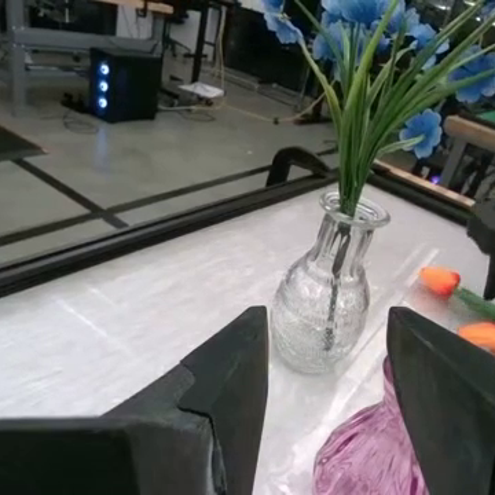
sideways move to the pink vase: right by 29 millimetres
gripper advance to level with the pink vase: 74 millimetres
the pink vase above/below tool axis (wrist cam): down by 118 millimetres
